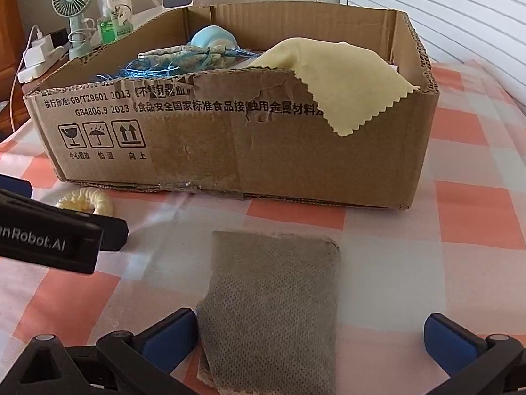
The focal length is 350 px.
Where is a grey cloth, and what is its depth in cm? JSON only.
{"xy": [267, 313], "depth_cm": 14.4}
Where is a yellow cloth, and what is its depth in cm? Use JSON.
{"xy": [351, 83], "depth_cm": 13.3}
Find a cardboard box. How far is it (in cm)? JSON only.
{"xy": [249, 132], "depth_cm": 16.7}
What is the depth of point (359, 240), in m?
0.186
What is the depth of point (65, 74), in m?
0.188
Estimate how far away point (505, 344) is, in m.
0.089
